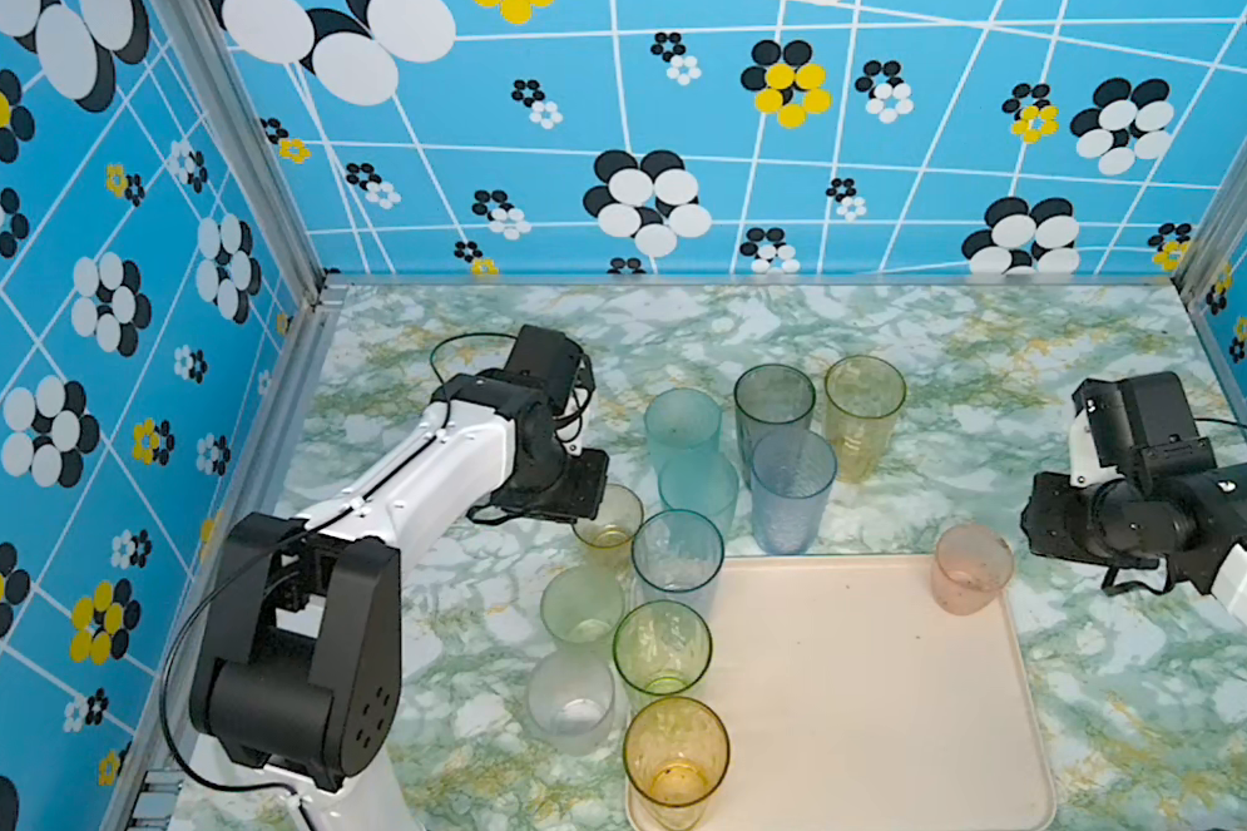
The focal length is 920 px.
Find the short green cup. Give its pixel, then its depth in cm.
(580, 604), 95.5 cm
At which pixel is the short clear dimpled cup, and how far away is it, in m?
(573, 703), 0.874 m
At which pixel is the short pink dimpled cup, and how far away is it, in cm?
(970, 568), 94.4 cm
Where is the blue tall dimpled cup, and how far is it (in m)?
(791, 479), 0.955 m
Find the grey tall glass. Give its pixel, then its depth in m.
(763, 397), 0.962 m
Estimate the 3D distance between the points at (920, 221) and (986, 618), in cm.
52.2
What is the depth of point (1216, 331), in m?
1.22
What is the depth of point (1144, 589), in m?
0.63
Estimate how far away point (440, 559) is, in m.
0.98
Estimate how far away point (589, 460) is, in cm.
85.2
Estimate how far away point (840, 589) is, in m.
0.95
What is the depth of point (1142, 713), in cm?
87.3
